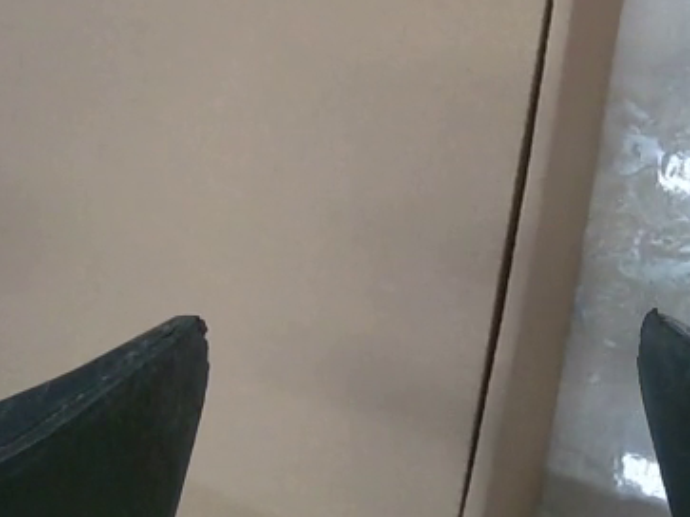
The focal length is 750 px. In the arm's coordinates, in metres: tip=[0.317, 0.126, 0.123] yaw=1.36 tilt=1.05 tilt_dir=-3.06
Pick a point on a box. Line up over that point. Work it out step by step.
Box: at (303, 124)
Going straight down, the gripper lands at: (506, 326)
Offset right in the picture ≈ -0.060 m
Offset up in the picture ≈ 0.058 m
Picture right, in the arm's axes = (cos(yaw), sin(yaw)) = (cos(1.36), sin(1.36)) = (0.209, 0.978)
Picture up, in the arm's axes = (-sin(yaw), cos(yaw)) = (-0.978, 0.209)
Move = offset right * picture right + offset up * picture up = -0.060 * (0.209, 0.978) + 0.058 * (-0.978, 0.209) = (-0.069, -0.047) m
New position = tip + move = (0.317, 0.126) + (-0.069, -0.047) = (0.248, 0.079) m
Length of the move = sqrt((-0.069)^2 + (-0.047)^2) = 0.083 m
Lined up already (within 0.02 m)? 0.083 >= 0.02, so no
